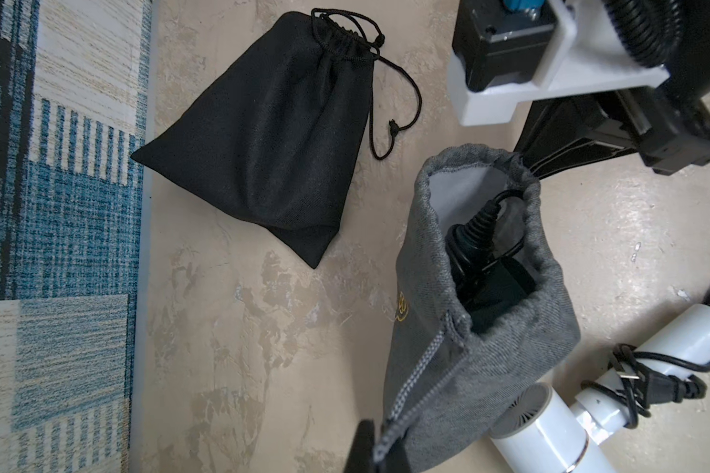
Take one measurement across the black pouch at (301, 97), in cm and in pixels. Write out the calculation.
Actual span ≈ 26.0 cm
Edge pixels: (223, 211), (358, 14)
Span in pixels = √((358 − 223)² + (211 − 14)²) = 239 px
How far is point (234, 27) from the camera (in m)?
0.41
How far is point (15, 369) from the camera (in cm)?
33.0
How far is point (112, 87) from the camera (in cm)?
42.5
